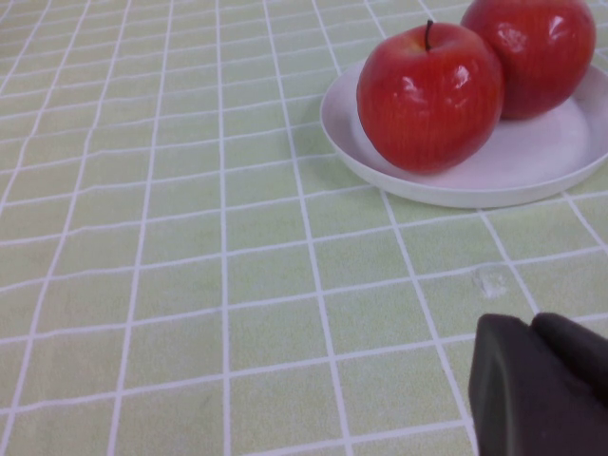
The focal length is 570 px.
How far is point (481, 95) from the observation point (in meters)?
0.30

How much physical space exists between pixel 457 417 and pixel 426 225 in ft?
0.39

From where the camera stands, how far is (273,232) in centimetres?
33.1

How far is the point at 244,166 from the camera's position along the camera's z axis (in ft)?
1.26

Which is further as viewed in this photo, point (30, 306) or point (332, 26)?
point (332, 26)

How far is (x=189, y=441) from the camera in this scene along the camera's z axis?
0.24 m

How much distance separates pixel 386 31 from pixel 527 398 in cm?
48.3

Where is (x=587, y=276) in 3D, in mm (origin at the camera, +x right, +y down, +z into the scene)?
(140, 18, 284)

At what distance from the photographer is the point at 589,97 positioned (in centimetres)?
37.8

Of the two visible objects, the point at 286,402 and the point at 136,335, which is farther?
the point at 136,335

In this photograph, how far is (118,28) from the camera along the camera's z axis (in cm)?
58.3

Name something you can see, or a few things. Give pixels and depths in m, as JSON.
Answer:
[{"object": "white plate", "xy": [457, 185], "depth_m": 0.340}, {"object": "apples", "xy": [429, 95], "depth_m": 0.300}]

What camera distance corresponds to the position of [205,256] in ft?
1.06

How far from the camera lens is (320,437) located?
23.6cm

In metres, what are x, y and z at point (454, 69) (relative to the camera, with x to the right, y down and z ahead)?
(0.079, -0.088, 0.300)

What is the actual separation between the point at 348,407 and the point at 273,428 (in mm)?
33

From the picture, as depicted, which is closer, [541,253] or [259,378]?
[259,378]

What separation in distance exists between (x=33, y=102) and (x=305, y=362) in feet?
1.17
